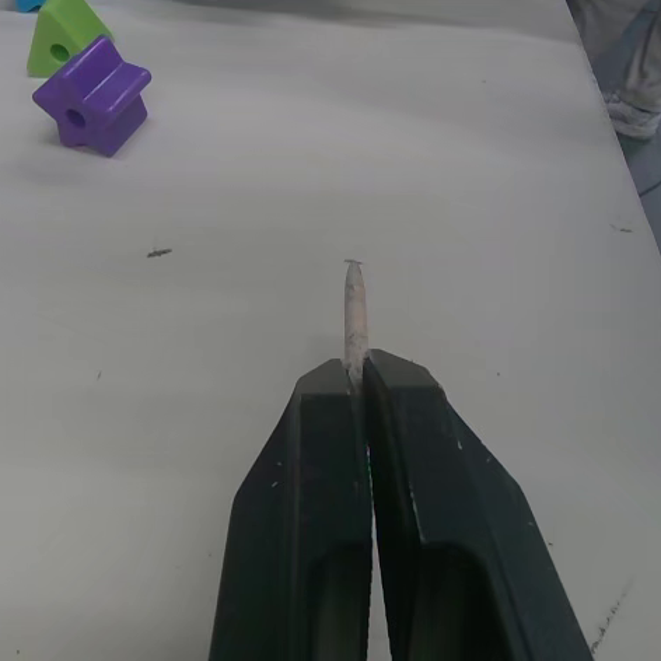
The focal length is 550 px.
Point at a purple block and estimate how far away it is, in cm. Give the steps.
Location: (93, 97)
Edges: (61, 136), (132, 65)
Size in pixels = √((132 − 61)² + (136 − 65)²) = 100 px
Physical size ≈ 3.7 cm
Depth = focal length × physical size / size in pixels = 550 × 3.7 / 100 = 20.4 cm
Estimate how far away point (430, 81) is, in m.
0.242
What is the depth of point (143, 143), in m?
0.208
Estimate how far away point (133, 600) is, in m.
0.113
